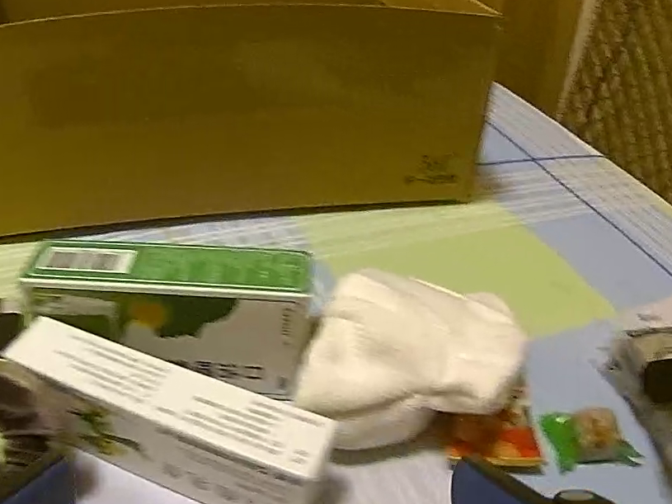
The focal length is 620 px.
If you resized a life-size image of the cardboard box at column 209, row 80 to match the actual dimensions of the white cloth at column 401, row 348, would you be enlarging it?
no
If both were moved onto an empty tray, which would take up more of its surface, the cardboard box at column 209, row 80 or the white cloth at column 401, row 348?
the cardboard box
